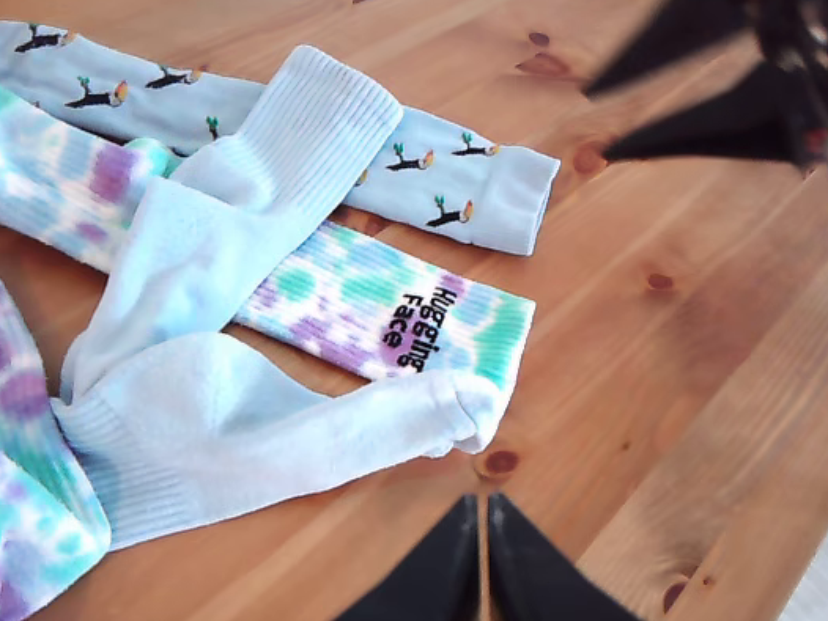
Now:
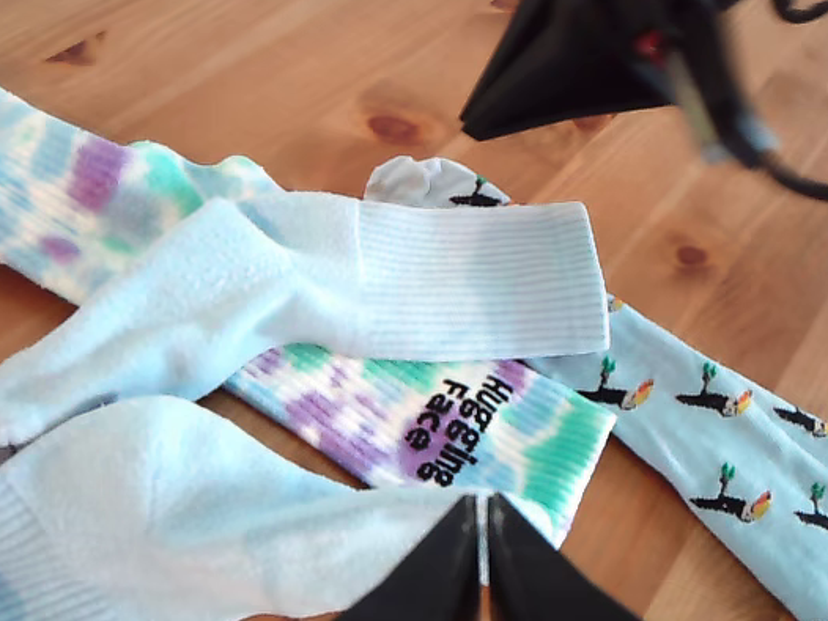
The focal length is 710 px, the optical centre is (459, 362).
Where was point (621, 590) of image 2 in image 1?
[570, 529]
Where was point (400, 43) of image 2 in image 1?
[437, 93]
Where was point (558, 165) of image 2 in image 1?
[557, 199]
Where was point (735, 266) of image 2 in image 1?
[696, 293]
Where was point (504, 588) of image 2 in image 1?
on the gripper
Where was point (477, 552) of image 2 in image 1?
on the gripper
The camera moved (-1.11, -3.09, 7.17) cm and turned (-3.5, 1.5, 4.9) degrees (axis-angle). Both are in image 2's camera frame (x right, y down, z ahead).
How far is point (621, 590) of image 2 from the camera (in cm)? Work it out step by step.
In image 1: (570, 529)
Lens distortion: small
Corrected for the turn = (570, 529) rotated by (3.5, -1.5, -4.9) degrees = (562, 474)
Parallax in y = 474 − 590 = -116 px
Pixels from centre = 474 − 362 = 112 px
Depth = (focal length × move down − pixels from centre × move ahead) ÷ parallax = (710 × (-3.09) − 112 × 7.17) ÷ (-116) = (-2193.9 − 803.04) ÷ (-116) = -2996.94 ÷ (-116) = 25.8 cm
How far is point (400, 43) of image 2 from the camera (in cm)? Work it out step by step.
In image 1: (437, 93)
Lens distortion: small
Corrected for the turn = (437, 93) rotated by (3.5, -1.5, -4.9) degrees = (392, 46)
Parallax in x = 392 − 400 = -8 px, too small to triangulate
Depth ≈ 35.5 cm
